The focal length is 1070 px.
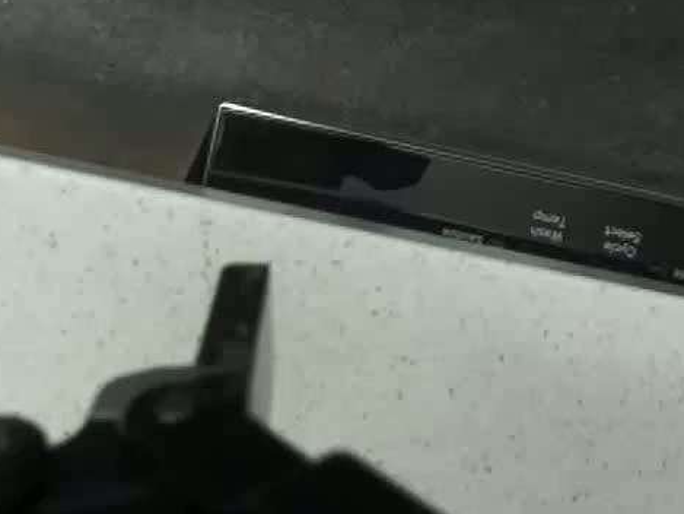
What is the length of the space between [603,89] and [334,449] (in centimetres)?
93.2

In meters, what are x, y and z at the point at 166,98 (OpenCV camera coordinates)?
(-0.195, -0.177, 1.179)

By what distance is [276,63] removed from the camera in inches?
46.41

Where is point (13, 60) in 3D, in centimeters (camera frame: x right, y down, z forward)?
(-36.0, -21.6, 116.1)

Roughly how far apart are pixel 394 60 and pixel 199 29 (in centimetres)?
22.0

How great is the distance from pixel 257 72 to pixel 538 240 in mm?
817

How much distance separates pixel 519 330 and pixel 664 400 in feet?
0.188

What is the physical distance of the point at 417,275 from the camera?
35.3 centimetres

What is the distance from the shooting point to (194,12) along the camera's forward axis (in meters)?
1.164

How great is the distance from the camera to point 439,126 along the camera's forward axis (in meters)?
1.202

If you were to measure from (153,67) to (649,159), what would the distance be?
0.574 metres

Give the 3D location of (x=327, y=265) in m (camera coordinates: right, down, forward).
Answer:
(-0.005, 0.002, 0.349)

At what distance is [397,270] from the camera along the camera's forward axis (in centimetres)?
35.2

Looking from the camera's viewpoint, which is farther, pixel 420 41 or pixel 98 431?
pixel 420 41

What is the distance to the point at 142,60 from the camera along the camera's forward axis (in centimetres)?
117.0

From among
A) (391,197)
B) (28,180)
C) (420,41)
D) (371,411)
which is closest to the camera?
(28,180)

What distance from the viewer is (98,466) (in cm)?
11.6

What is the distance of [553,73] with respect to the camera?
3.939ft

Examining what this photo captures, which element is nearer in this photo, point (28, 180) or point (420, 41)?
point (28, 180)

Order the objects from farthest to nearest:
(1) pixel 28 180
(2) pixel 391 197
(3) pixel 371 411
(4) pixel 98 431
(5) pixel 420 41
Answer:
(5) pixel 420 41 → (2) pixel 391 197 → (3) pixel 371 411 → (1) pixel 28 180 → (4) pixel 98 431

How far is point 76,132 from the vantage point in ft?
3.864

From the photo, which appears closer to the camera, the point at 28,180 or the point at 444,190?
the point at 28,180

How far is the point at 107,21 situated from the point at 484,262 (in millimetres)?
900
